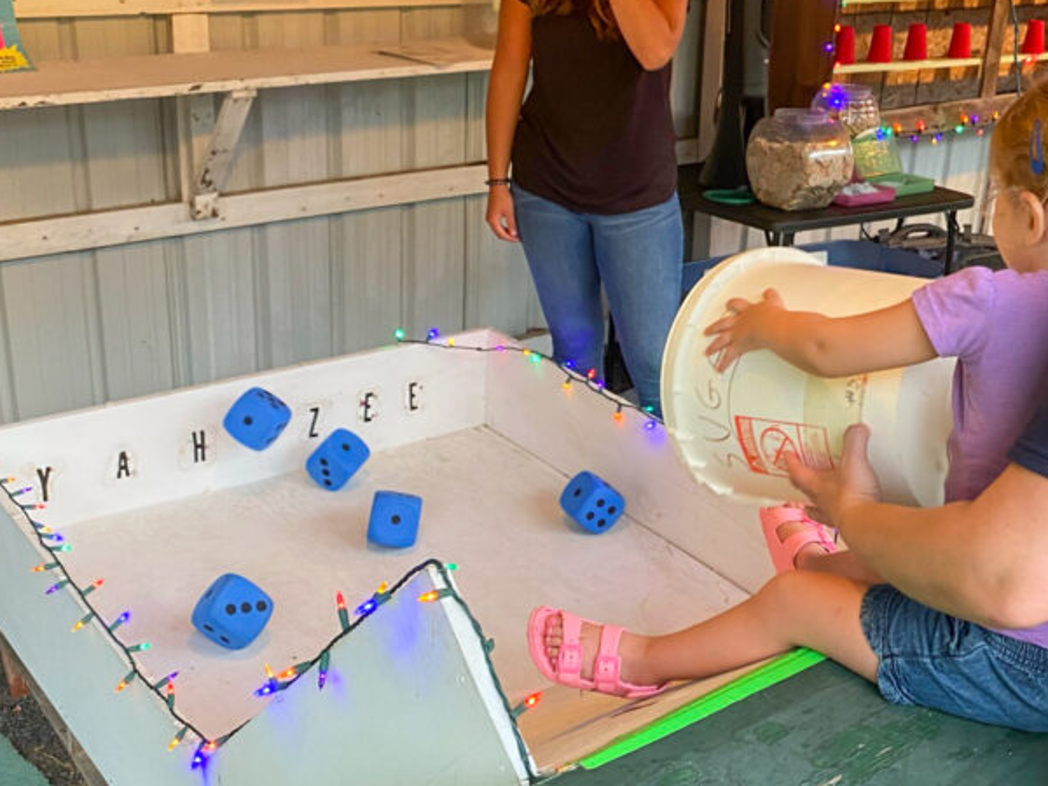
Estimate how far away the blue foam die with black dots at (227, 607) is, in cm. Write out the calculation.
Opposite edges: (252, 581), (212, 643)
Actual size: about 12.0 cm
Size in pixels = sqrt((252 - 212)^2 + (643 - 581)^2) = 74 px
Focal length: about 1320 px
Distance = focal length * actual size / size in pixels = 1320 * 12.0 / 74 = 214.1 cm
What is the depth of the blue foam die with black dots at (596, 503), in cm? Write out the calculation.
Opposite edges: (566, 484), (616, 524)
Actual size: about 12.6 cm
Size in pixels = sqrt((616 - 566)^2 + (524 - 484)^2) = 64 px
Distance = focal length * actual size / size in pixels = 1320 * 12.6 / 64 = 259.9 cm
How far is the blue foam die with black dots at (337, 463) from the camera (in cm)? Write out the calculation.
Opposite edges: (358, 435), (315, 483)
Actual size: about 13.1 cm
Size in pixels = sqrt((358 - 315)^2 + (483 - 435)^2) = 64 px
Distance = focal length * actual size / size in pixels = 1320 * 13.1 / 64 = 270.2 cm
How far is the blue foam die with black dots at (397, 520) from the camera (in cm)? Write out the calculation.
Opposite edges: (394, 491), (394, 550)
Actual size: about 11.2 cm
Size in pixels = 550 - 491 = 59 px
Distance = focal length * actual size / size in pixels = 1320 * 11.2 / 59 = 250.6 cm
